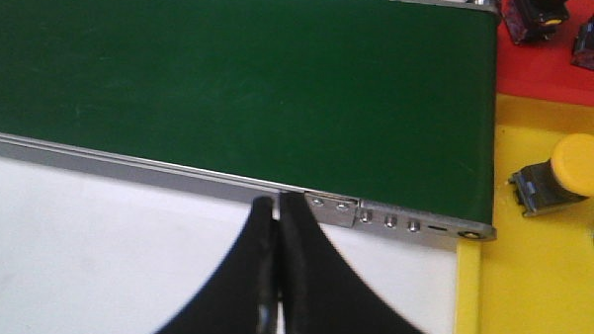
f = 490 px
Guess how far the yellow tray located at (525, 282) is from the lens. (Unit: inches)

13.0in.

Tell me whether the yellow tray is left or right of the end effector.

Right, as far as I can tell.

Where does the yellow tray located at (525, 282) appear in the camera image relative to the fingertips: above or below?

In the camera image, the yellow tray located at (525, 282) is below the fingertips.

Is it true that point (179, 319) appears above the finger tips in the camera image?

No.

